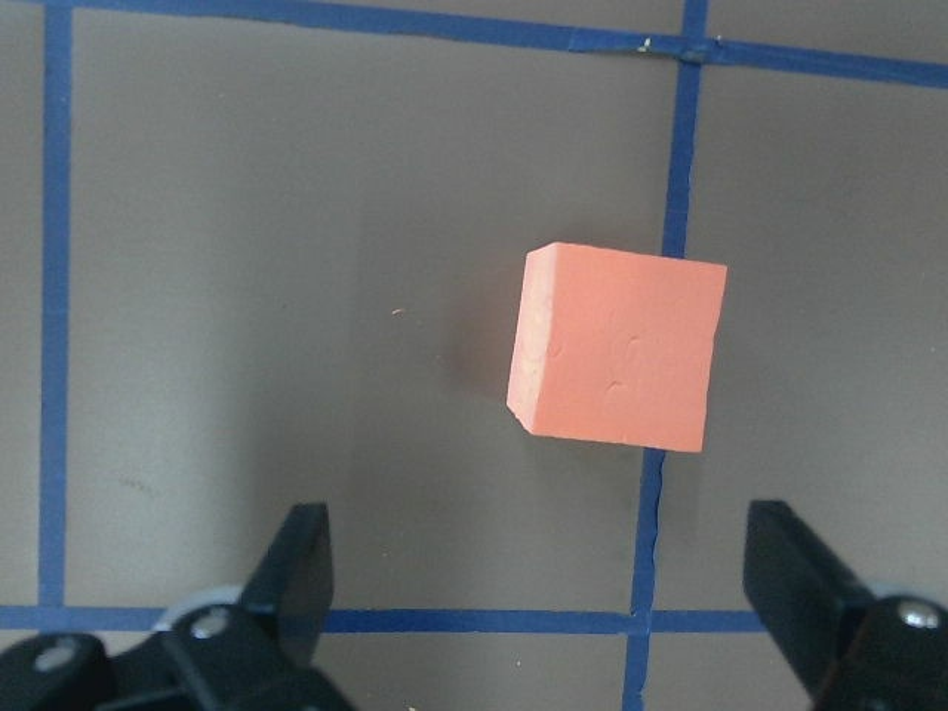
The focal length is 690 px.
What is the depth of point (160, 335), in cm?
26.9
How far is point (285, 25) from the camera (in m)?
0.263
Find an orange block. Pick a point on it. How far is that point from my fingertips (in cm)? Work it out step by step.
Where the fingertips would meet: pixel (535, 521), depth ~ 15.9 cm
Orange block: pixel (616, 326), depth ~ 22.4 cm
Forward = object depth - fingertip depth = 22.4 - 15.9 = 6.5 cm
Right of the fingertips ~ 3.1 cm
Down from the fingertips ~ -4.7 cm
Total distance = sqrt(forward**2 + right**2 + down**2) = sqrt(6.5**2 + 3.1**2 + (-4.7)**2) = 8.6 cm
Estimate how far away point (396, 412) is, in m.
0.281
